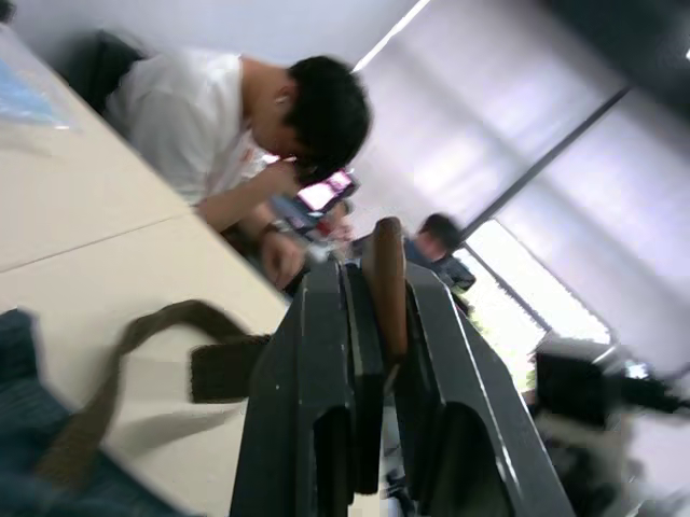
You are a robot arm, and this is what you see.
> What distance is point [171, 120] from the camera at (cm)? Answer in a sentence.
The range from the camera to point [171, 120] is 78.8 cm.
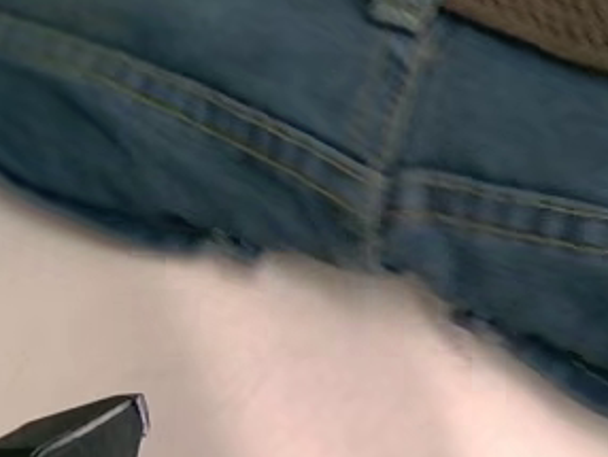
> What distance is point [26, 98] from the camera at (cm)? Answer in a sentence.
The range from the camera to point [26, 98] is 21.4 cm.
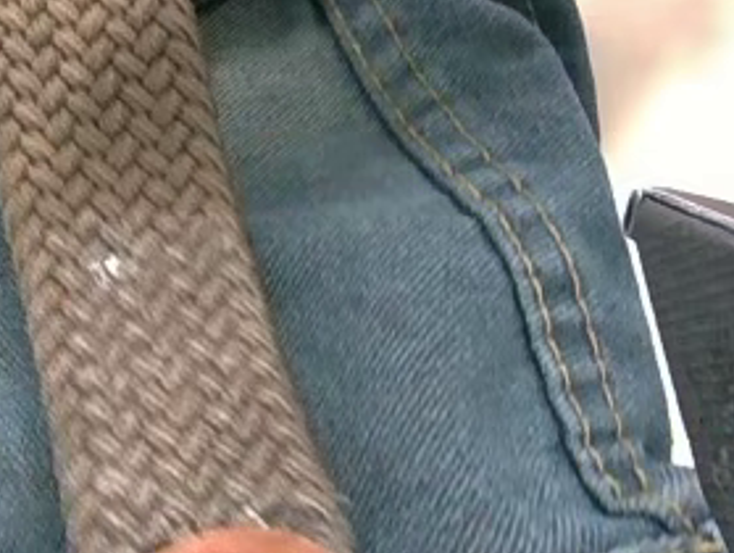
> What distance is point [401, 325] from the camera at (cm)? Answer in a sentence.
The range from the camera to point [401, 325] is 18.1 cm.
